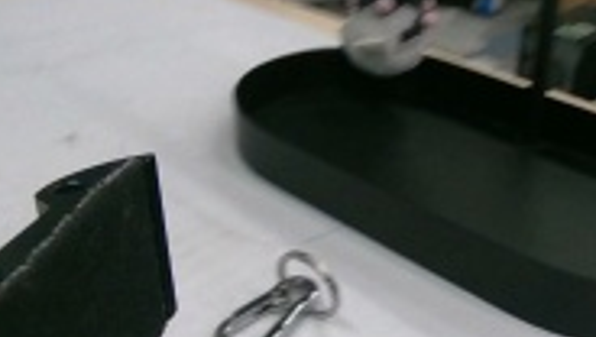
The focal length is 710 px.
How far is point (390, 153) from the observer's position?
1.325ft

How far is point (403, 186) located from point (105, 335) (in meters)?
0.302

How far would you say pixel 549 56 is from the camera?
1.248 ft

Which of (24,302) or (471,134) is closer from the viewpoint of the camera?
(24,302)

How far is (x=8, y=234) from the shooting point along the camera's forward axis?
33.6cm

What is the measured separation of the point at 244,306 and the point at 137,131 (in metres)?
0.173

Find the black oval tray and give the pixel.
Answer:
[503,202]

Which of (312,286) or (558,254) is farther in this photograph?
(558,254)

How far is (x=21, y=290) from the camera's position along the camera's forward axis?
6.7cm

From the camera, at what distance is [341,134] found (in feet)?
1.394

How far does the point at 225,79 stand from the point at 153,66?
54 mm

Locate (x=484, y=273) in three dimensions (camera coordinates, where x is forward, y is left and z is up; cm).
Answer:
(28.4, -7.7, -4.4)

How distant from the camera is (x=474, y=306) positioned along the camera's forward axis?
0.288 m

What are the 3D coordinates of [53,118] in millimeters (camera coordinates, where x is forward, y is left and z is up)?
(443, 140, 30)

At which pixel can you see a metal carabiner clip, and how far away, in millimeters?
(276, 315), 286 millimeters

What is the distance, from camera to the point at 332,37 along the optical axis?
0.597 metres

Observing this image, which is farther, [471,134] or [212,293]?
[471,134]

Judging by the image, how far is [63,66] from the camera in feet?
1.693

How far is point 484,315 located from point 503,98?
7.32 inches
